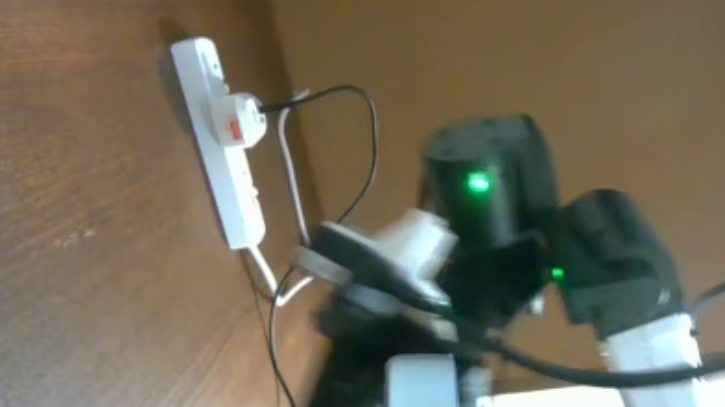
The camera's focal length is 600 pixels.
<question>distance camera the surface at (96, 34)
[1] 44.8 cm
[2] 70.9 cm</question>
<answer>1</answer>
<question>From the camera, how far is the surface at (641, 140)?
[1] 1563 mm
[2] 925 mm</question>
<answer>2</answer>
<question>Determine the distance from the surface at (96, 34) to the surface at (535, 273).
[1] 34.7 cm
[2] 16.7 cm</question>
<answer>1</answer>
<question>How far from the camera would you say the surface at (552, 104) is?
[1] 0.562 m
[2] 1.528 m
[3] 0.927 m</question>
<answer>3</answer>
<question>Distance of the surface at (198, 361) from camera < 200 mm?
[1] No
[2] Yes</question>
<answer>1</answer>
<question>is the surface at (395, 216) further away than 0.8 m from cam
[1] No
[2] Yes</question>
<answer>2</answer>
